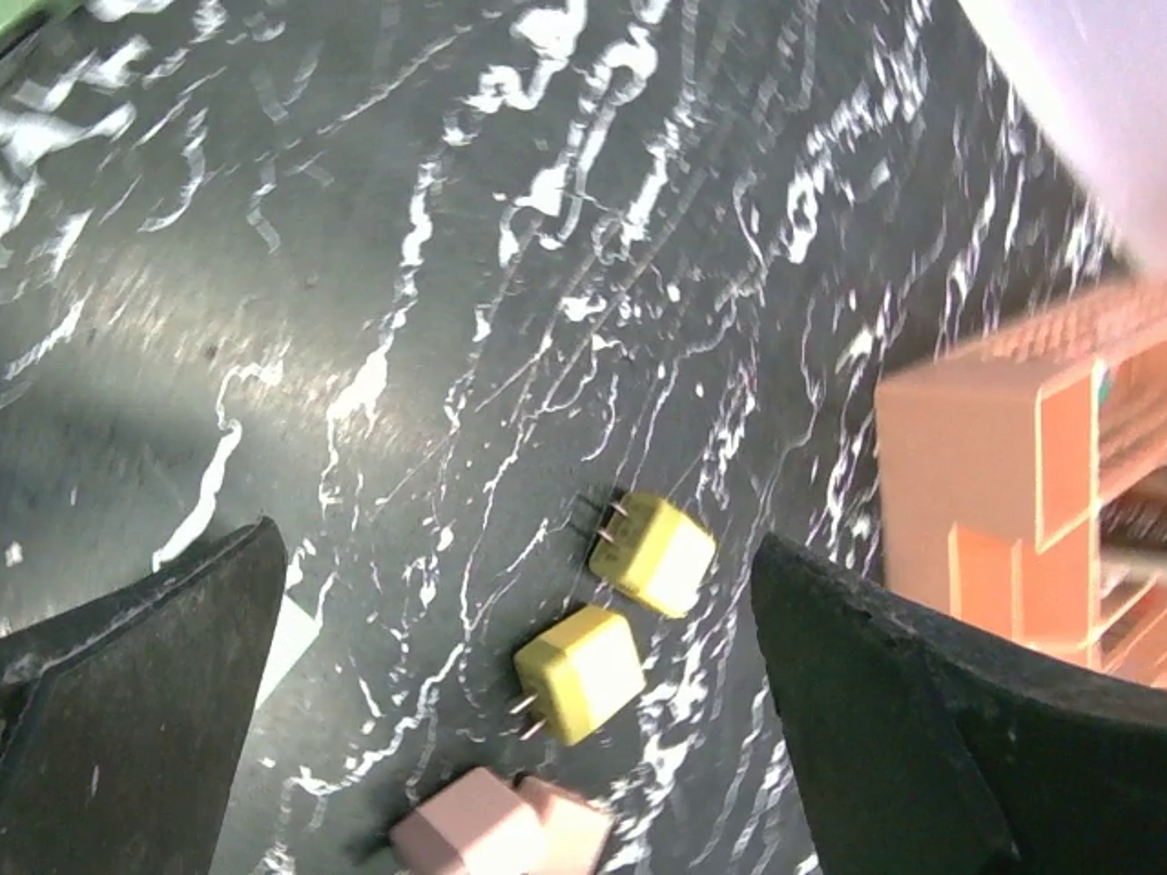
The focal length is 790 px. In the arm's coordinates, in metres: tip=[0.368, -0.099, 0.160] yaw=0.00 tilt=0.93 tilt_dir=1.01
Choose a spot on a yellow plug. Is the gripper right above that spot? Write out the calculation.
Yellow plug: pixel (653, 551)
Spot straight below the gripper: (268, 450)
Offset right in the picture ≈ 0.151 m
Offset up in the picture ≈ -0.052 m
Picture right, in the arm's axes = (cos(yaw), sin(yaw)) = (cos(0.00), sin(0.00)) = (1.000, 0.000)
Picture up, in the arm's axes = (-sin(yaw), cos(yaw)) = (0.000, 1.000)
Move = offset right × picture right + offset up × picture up = 0.151 × (1.000, 0.000) + (-0.052) × (0.000, 1.000) = (0.151, -0.052) m
New position = tip + move = (0.368, -0.099) + (0.151, -0.052) = (0.519, -0.151) m
Distance to move = √(0.151² + (-0.052)²) = 0.160 m
Lined up (within 0.02 m)? 0.160 ≥ 0.02, so no
